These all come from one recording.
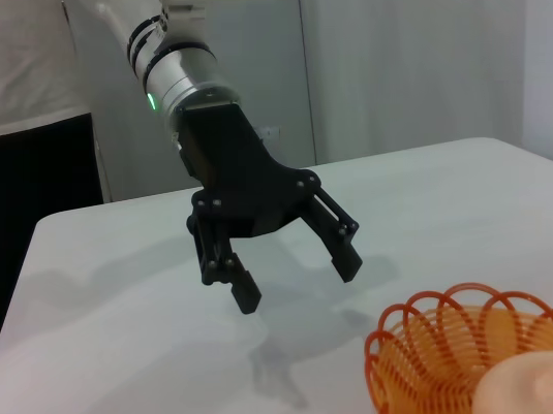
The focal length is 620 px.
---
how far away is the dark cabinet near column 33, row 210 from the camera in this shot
approximately 104.4 centimetres
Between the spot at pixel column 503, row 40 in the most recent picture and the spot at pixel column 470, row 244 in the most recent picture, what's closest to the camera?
the spot at pixel column 470, row 244 in the most recent picture
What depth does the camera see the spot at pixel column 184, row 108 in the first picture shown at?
approximately 40.7 centimetres
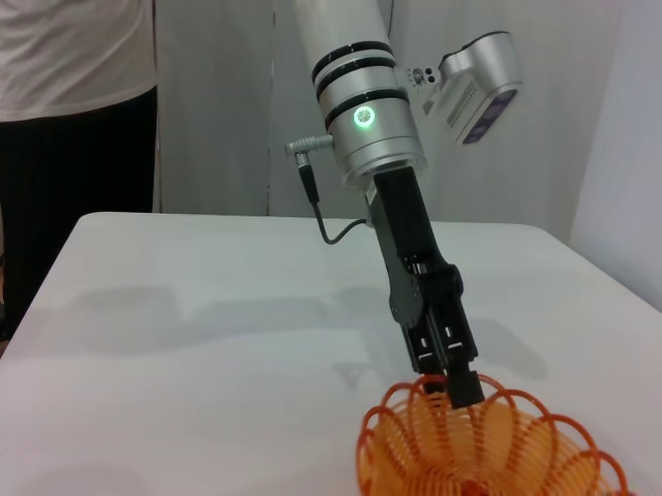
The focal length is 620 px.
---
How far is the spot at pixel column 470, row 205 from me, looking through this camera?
approximately 129.3 centimetres
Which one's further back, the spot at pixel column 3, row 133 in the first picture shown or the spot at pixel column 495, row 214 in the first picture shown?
the spot at pixel column 3, row 133 in the first picture shown
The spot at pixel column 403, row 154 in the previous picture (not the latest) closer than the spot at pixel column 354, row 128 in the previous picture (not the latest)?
yes
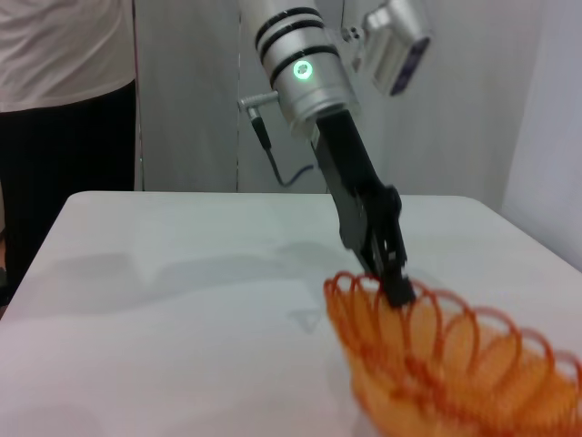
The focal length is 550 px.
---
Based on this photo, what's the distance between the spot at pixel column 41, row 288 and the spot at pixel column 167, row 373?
approximately 17.3 centimetres
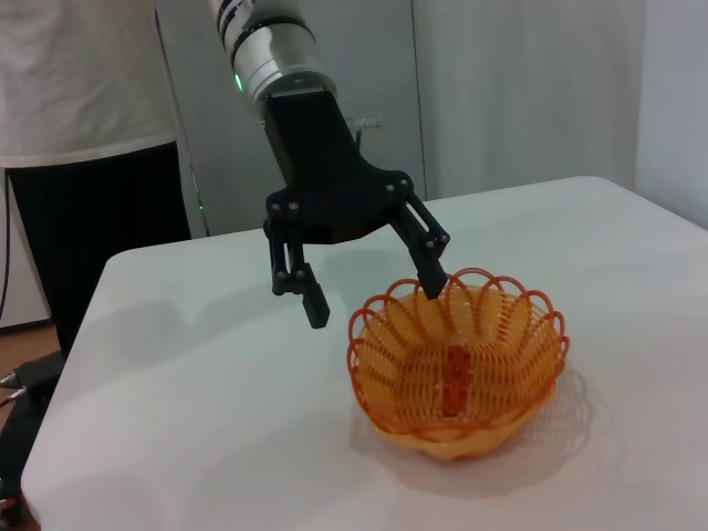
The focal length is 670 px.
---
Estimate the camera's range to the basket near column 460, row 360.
approximately 47.2 centimetres
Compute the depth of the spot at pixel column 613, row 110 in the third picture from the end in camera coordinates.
approximately 76.8 centimetres
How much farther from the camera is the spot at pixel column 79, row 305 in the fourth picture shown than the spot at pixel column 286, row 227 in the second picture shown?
30.5 centimetres
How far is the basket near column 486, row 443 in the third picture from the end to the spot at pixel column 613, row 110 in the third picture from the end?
approximately 55.1 centimetres
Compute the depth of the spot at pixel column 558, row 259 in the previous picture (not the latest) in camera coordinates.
approximately 68.6 centimetres
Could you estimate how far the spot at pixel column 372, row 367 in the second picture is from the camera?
approximately 49.7 centimetres
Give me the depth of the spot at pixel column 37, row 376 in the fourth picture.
approximately 160.4 centimetres
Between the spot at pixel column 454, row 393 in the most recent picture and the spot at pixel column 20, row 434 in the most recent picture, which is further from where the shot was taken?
the spot at pixel column 20, row 434 in the most recent picture
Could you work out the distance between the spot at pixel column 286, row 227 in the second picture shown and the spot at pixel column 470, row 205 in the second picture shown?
approximately 63.0 centimetres
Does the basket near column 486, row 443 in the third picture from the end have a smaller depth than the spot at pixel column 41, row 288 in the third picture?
yes
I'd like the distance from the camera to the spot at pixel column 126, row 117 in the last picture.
approximately 100.7 centimetres
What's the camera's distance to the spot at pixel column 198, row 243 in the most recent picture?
approximately 75.4 centimetres
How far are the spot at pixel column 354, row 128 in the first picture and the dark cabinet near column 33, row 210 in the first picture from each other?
approximately 83.9 centimetres
